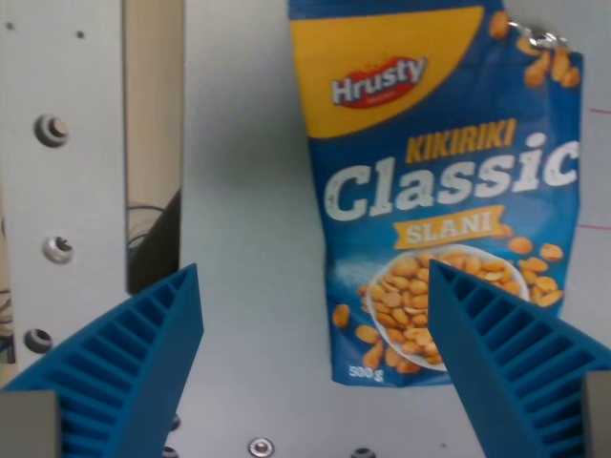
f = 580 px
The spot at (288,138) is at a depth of 318 mm.
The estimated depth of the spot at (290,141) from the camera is 319 mm.
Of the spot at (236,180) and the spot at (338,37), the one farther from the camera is the spot at (236,180).
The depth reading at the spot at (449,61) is 269 mm.
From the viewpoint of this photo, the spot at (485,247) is 296 mm away.
